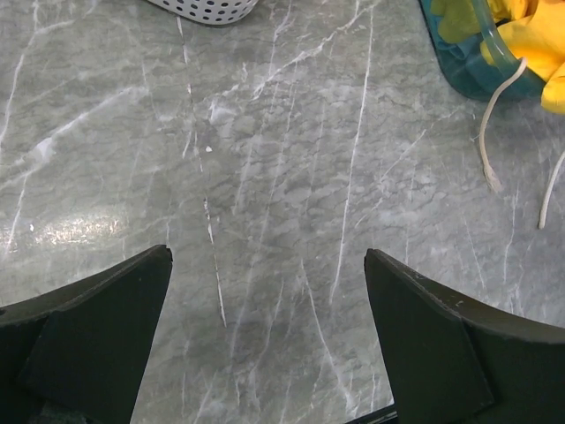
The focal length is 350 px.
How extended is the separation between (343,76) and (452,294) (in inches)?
12.45

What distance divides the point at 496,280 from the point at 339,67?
0.296 meters

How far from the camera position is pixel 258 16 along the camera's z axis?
33.7cm

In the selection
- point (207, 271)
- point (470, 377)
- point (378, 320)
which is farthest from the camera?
point (207, 271)

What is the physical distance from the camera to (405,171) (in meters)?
0.370

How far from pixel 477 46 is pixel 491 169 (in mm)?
139

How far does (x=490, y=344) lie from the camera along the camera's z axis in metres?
0.060

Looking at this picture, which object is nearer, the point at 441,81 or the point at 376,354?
the point at 376,354

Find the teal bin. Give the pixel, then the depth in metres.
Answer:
(468, 75), 0.387 metres

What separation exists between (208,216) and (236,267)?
48 millimetres

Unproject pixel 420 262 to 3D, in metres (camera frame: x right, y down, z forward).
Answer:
(0.145, 0.050, 0.358)

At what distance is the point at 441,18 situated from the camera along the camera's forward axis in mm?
395

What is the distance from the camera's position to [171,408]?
257mm

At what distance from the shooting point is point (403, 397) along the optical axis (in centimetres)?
10.3

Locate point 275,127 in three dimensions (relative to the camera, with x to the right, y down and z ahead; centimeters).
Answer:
(-0.5, -8.1, 32.4)

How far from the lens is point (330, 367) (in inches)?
12.02

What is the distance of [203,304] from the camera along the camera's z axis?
0.277 metres

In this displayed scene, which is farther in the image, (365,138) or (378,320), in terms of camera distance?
(365,138)
